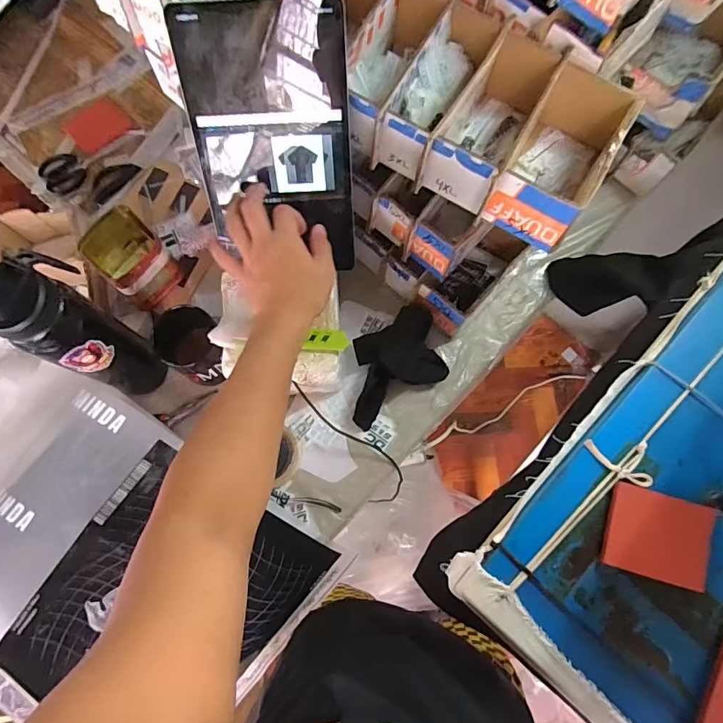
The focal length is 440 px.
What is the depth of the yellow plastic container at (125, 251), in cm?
61.7
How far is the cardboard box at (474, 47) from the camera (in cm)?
48.6
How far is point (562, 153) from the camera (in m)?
0.438
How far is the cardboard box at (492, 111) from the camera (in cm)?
47.8
